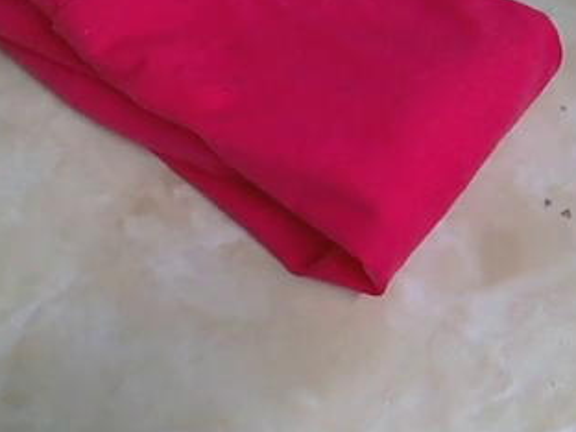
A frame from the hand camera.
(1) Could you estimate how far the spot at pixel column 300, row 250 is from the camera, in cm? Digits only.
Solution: 26.2
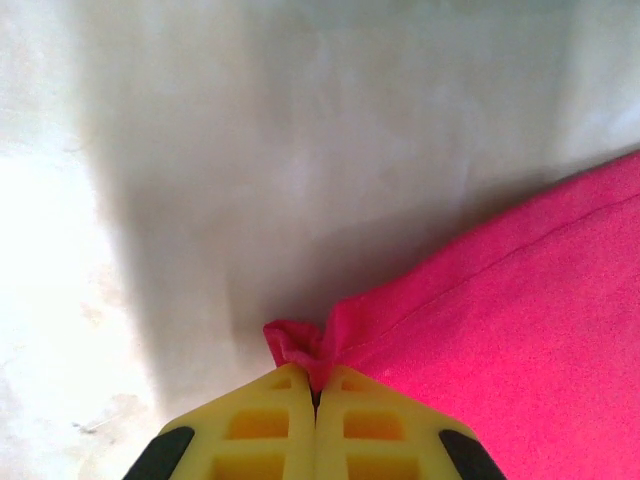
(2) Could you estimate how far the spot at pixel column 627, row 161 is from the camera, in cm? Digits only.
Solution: 10.9
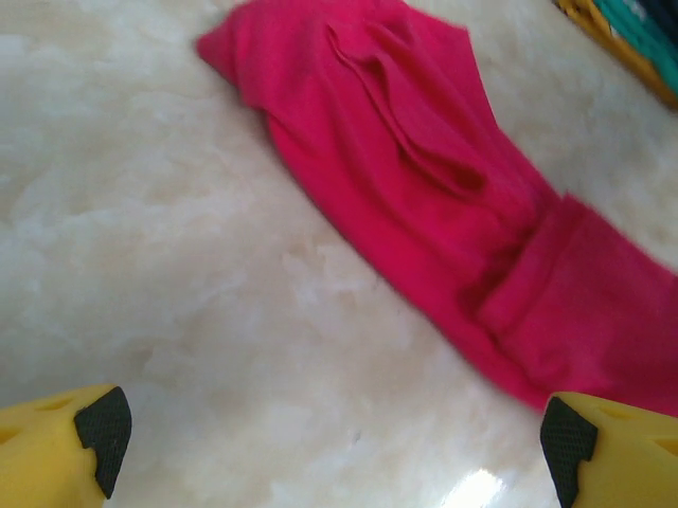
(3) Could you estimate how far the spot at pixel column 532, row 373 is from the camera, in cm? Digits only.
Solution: 22.4
